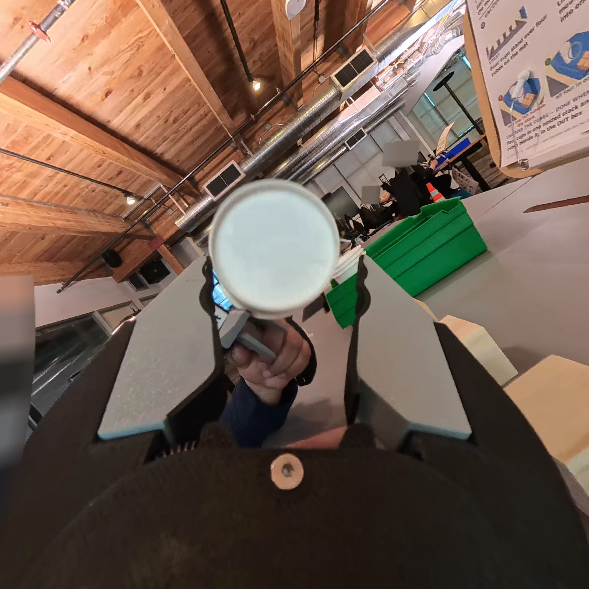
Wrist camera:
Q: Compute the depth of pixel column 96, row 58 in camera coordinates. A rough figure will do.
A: 2.3 m
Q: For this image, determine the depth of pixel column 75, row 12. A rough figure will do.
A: 1.9 m
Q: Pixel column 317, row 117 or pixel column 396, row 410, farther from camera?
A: pixel column 317, row 117
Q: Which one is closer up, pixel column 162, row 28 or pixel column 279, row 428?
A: pixel column 279, row 428
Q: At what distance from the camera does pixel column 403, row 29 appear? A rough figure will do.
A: 4.1 m
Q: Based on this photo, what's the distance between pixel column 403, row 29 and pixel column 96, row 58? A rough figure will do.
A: 4.4 m
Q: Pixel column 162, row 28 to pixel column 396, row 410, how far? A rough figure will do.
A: 3.2 m
